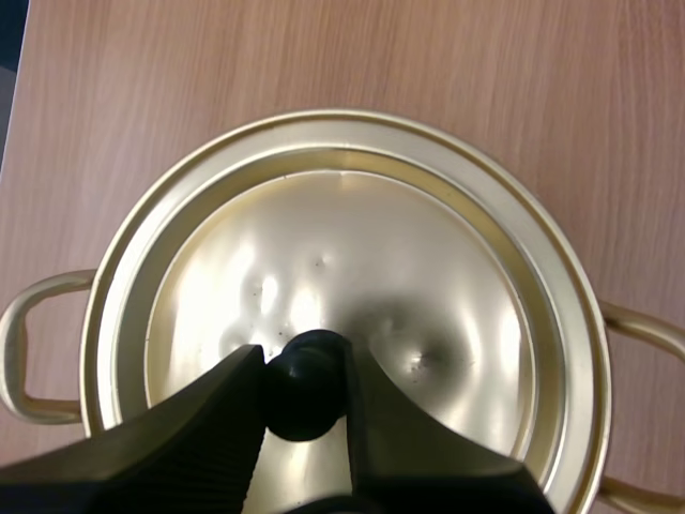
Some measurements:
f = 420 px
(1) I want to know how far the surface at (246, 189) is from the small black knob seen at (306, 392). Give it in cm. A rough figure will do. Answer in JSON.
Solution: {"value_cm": 8}
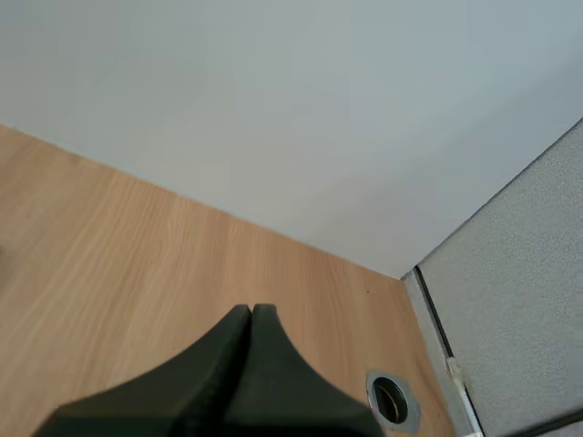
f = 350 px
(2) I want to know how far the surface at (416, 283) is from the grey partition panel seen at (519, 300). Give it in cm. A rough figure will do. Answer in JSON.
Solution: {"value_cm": 18}
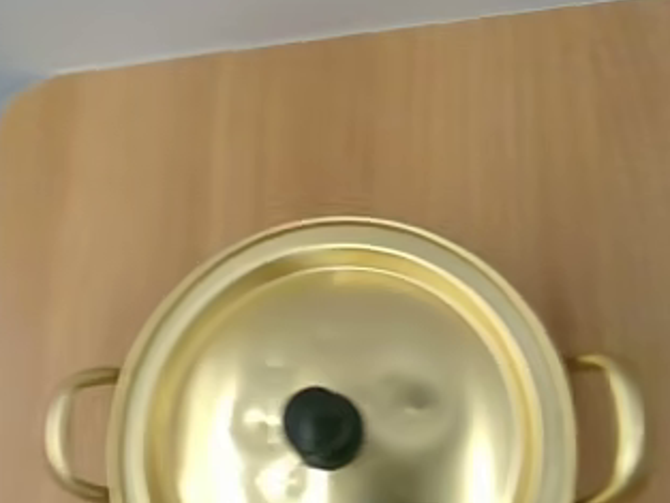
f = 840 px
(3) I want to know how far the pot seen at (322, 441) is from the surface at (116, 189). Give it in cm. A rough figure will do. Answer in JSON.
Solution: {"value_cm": 23}
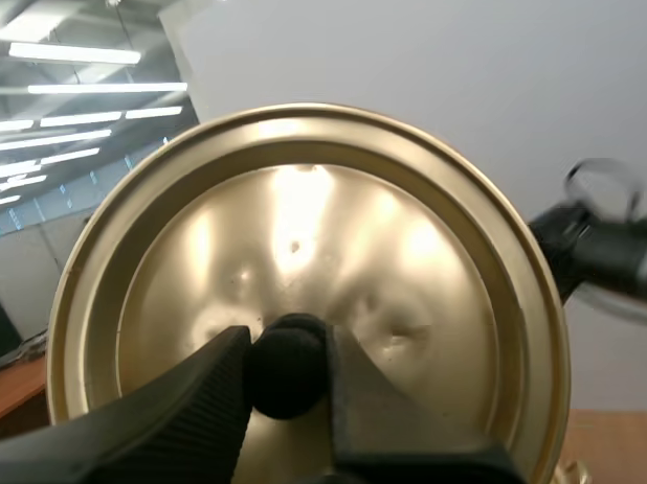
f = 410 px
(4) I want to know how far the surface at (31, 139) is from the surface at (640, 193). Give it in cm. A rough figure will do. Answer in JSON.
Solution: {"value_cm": 437}
